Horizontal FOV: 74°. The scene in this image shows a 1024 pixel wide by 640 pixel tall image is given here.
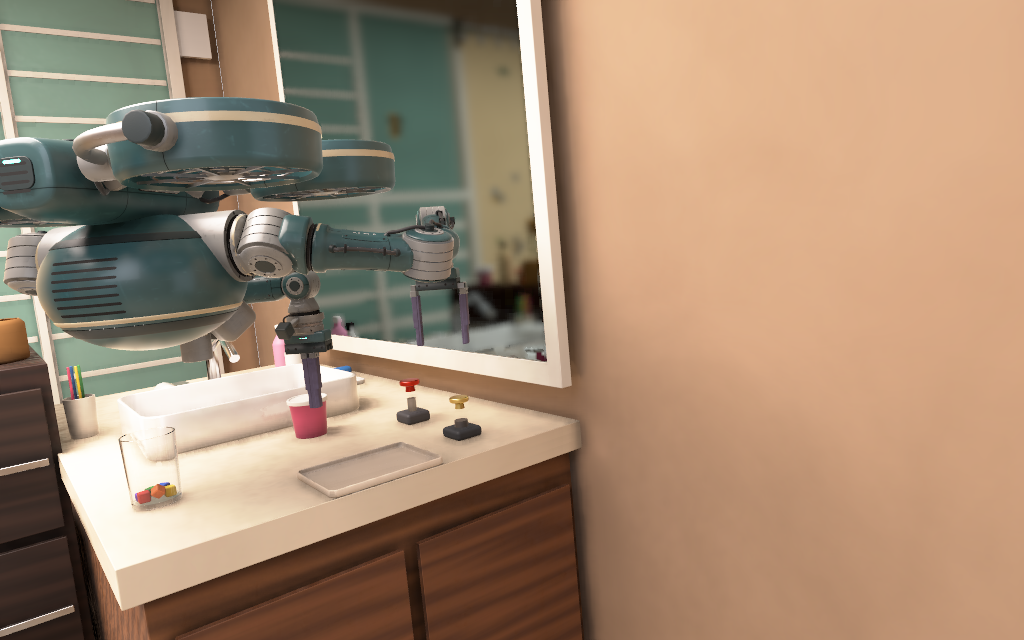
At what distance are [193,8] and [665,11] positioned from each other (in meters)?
2.500

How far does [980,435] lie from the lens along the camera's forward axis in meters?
0.857

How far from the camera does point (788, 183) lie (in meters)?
1.008

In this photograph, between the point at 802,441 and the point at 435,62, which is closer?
the point at 802,441

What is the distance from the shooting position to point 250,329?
3.069 meters

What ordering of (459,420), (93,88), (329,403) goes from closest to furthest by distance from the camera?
(459,420), (329,403), (93,88)

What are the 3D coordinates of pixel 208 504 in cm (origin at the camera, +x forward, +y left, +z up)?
(113.6, 50.8, -30.9)

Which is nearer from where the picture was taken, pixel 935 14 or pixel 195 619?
pixel 935 14

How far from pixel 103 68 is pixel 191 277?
2.231 m

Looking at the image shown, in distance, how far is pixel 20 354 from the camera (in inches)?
63.85

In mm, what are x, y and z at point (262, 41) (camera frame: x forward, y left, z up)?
(2528, 928, 1036)

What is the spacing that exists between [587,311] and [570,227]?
175 millimetres

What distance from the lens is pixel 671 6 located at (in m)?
1.122

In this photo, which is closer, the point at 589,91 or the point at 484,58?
the point at 589,91

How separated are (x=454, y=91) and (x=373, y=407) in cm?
80.0

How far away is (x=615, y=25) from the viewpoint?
4.001ft

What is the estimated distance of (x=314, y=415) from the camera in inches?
58.65

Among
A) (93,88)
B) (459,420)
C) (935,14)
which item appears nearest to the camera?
(935,14)

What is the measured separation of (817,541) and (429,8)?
52.14 inches

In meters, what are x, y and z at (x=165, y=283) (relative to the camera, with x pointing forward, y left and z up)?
(0.946, 0.482, 0.051)

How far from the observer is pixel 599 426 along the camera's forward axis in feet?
4.594

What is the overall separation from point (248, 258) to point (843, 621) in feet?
3.466

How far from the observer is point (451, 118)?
1.524 metres
